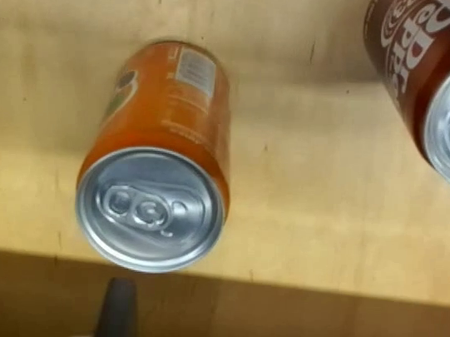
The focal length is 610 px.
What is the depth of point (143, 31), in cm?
28.8
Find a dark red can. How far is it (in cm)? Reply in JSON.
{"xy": [447, 29], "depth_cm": 19.5}
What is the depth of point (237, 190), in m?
0.332
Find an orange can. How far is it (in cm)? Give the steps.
Pixel: (181, 111)
Opposite edges: (86, 156), (228, 156)
Size in pixels = 228 - 86 = 142 px
Actual size: about 5.1 cm
Depth = focal length * actual size / size in pixels = 610 * 5.1 / 142 = 21.9 cm
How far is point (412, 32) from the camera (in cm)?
21.0
